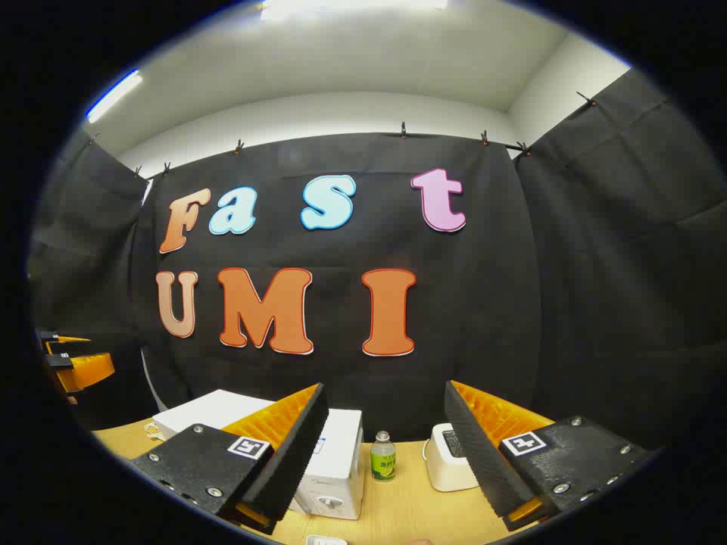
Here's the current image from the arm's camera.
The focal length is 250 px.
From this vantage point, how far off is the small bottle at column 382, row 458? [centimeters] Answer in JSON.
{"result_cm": 38.0}

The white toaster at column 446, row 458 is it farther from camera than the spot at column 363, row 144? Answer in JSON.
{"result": false}

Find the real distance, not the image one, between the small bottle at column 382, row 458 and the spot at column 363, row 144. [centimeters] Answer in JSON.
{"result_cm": 113.7}

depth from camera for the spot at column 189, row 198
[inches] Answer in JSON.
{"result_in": 32.3}

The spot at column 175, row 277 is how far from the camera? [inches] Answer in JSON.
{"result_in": 29.6}

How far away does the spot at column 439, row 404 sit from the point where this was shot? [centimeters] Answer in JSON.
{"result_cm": 62.5}

